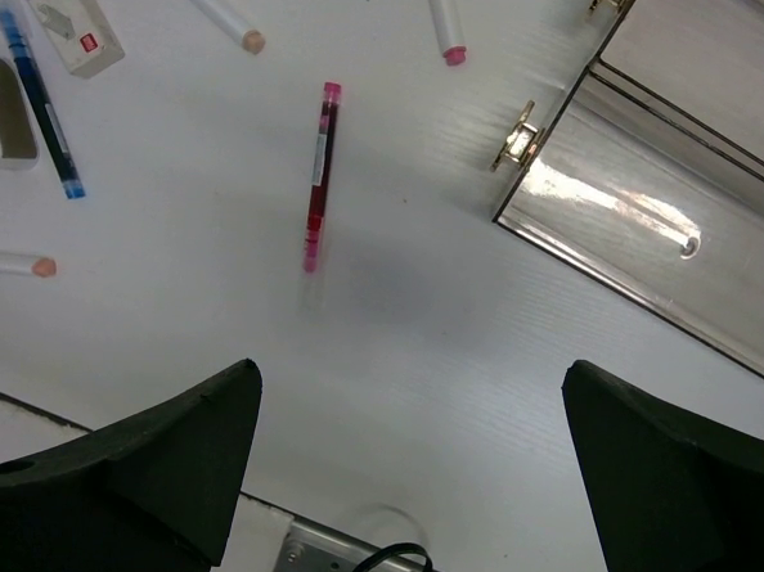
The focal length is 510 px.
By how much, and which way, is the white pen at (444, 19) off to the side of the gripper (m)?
Roughly 0.018 m to the right for the white pen at (444, 19).
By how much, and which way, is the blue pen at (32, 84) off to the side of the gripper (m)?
Roughly 0.232 m to the left for the blue pen at (32, 84).
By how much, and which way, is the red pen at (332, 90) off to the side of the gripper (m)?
Roughly 0.046 m to the left for the red pen at (332, 90).
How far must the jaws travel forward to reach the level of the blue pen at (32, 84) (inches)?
8.6 in in the pointing direction.
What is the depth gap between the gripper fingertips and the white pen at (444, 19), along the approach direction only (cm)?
21.3 cm more.
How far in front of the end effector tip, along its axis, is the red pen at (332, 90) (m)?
The red pen at (332, 90): 0.198 m.
